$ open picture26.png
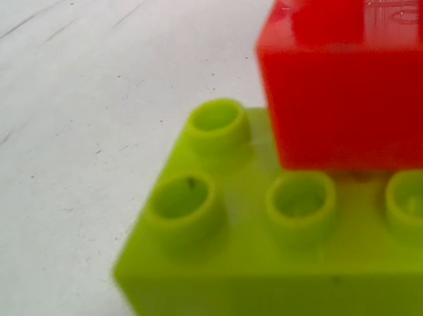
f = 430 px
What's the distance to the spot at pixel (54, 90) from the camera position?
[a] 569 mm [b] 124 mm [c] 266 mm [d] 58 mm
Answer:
[c]
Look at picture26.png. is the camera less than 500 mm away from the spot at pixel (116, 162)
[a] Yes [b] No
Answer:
[a]
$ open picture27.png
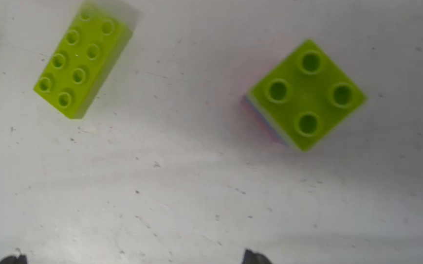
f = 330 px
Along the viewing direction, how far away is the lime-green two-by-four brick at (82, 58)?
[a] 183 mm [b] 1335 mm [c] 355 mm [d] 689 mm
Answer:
[a]
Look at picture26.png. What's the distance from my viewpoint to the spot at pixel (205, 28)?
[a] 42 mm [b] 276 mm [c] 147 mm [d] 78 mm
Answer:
[b]
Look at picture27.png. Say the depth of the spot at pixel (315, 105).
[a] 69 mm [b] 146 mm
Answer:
[b]
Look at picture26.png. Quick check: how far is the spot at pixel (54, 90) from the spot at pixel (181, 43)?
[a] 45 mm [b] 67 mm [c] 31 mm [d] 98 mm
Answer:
[b]
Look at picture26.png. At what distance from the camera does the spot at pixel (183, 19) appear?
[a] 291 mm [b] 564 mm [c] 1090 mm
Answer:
[a]
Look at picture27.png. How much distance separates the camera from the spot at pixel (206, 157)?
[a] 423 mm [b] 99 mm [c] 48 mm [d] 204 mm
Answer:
[d]
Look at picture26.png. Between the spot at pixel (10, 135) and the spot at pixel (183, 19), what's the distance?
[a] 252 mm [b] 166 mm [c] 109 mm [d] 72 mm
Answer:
[c]
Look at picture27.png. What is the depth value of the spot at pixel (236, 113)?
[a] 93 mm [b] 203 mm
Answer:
[b]
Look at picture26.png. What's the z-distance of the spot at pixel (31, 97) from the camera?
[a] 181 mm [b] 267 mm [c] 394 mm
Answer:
[b]
